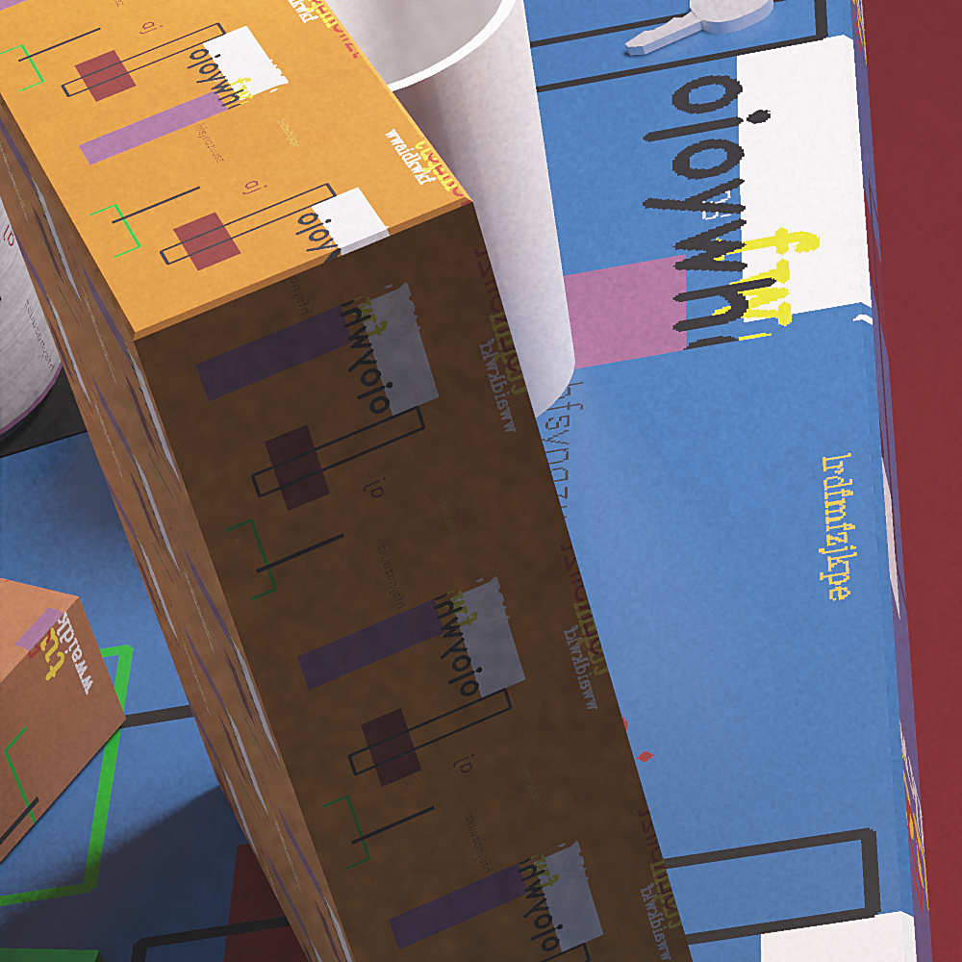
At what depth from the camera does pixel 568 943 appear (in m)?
0.705

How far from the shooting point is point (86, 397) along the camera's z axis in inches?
30.31

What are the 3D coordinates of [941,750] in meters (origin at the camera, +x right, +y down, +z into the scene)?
(0.217, 0.127, 1.958)

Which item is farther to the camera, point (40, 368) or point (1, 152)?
point (40, 368)

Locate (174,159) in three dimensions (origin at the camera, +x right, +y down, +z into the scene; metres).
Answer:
(-0.048, -0.050, 0.650)

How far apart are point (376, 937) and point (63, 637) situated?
0.190 metres

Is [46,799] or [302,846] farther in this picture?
[46,799]

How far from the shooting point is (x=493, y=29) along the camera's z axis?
2.874 ft

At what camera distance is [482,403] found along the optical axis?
2.105 feet

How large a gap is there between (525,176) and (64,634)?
143 mm

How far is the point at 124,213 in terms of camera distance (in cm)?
64.1

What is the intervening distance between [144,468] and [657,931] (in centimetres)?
11.8

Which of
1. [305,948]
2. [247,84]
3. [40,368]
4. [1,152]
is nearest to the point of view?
[247,84]

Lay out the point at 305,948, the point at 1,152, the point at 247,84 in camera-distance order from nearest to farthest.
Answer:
the point at 247,84, the point at 1,152, the point at 305,948

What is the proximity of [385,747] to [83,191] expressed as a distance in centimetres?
10.2

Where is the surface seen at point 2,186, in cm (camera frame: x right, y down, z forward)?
(-8.7, -5.4, 75.5)

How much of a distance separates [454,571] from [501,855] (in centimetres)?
5.9

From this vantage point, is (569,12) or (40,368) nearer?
(40,368)

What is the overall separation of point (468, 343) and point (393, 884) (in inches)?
4.01

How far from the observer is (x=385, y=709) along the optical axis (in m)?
0.666

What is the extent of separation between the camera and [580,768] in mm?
686

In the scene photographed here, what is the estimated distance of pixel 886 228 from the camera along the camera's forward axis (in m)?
2.304

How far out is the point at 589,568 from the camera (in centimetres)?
89.0
